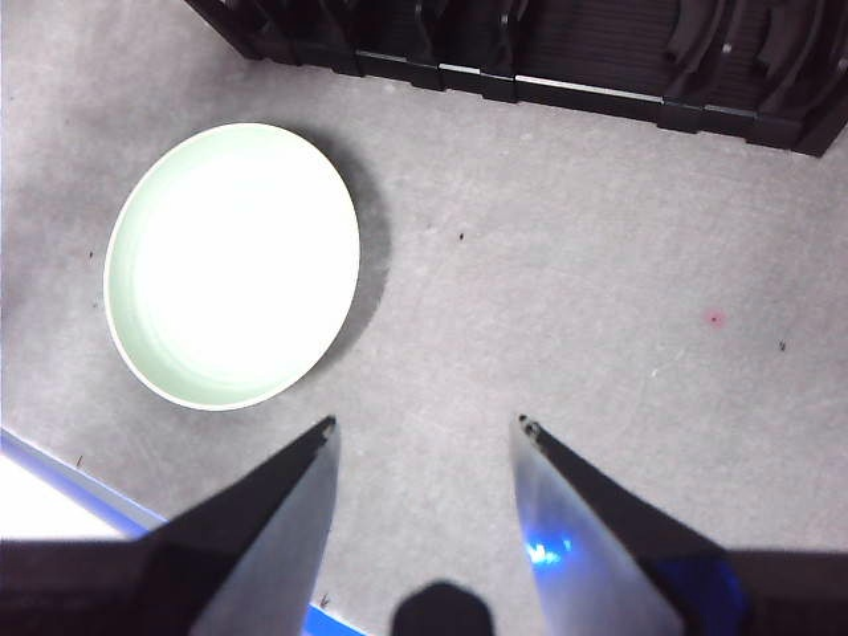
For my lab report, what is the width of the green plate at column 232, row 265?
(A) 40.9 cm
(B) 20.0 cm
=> B
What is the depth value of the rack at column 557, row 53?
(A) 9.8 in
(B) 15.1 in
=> B
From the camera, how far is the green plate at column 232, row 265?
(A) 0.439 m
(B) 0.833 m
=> A
